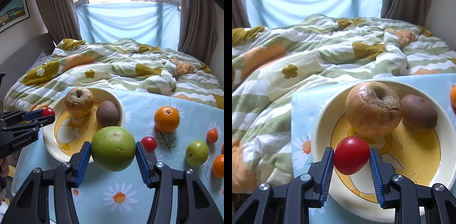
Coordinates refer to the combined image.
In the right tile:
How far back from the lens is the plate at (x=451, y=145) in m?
0.159
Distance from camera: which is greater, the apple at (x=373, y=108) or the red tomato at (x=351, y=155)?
apple
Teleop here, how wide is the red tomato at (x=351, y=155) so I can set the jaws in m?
0.035
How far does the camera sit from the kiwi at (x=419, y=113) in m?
0.176
